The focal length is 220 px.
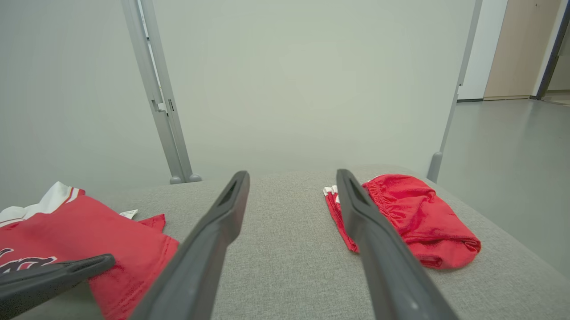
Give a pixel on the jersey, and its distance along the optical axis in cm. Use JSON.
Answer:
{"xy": [89, 227], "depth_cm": 26.6}

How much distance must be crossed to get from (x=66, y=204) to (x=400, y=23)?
90.8 cm

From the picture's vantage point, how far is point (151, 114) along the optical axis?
67.8 centimetres

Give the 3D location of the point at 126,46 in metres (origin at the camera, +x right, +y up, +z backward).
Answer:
(-0.444, 0.315, -0.599)

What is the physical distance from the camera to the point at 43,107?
62.8 cm

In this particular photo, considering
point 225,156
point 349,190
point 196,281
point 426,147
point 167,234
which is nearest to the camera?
point 196,281

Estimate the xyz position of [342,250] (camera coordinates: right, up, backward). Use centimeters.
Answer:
(7.3, -11.7, -27.7)

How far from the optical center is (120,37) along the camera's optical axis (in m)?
0.59

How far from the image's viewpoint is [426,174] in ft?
2.95

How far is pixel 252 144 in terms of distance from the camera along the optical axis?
75.4cm

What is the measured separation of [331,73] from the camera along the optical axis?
0.70 m

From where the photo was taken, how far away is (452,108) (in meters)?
0.80

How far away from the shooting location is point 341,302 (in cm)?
22.1

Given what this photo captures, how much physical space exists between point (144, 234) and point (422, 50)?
0.88m

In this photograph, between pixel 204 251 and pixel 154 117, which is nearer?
pixel 204 251

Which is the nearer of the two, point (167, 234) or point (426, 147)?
point (167, 234)

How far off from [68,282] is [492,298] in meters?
0.39

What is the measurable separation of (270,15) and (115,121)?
568 mm
